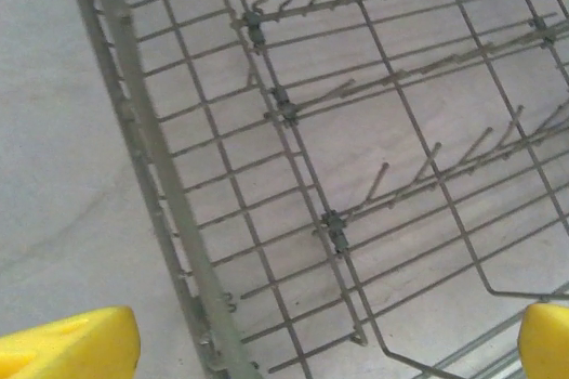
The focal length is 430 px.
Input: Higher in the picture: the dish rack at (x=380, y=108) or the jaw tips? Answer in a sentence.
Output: In the picture, the dish rack at (x=380, y=108) appears higher than the jaw tips.
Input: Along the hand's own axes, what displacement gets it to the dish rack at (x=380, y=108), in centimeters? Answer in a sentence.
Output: The gripper should go 5.4 cm right, 6.0 cm down and 33.3 cm forward.
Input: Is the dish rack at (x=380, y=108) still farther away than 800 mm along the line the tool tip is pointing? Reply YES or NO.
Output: NO
